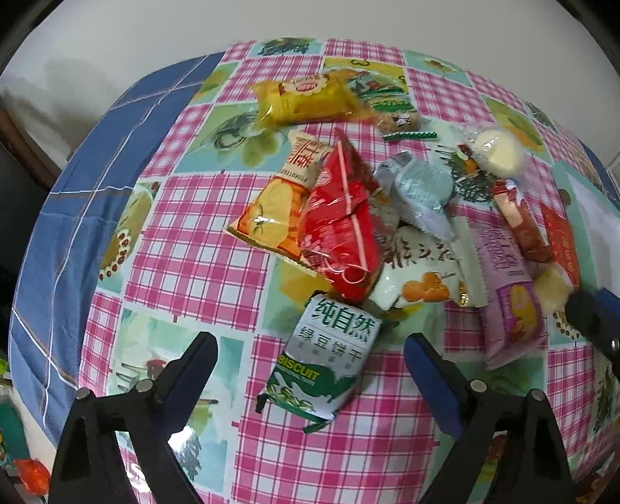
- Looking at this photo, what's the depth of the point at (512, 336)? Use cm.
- Approximately 10.4 cm
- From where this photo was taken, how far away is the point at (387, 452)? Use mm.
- Approximately 106 mm
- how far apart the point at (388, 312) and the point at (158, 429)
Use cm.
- Approximately 13.9 cm
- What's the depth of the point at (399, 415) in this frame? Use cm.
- Approximately 11.7 cm
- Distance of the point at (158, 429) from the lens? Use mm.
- Approximately 47 mm
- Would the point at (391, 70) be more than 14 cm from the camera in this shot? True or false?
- True
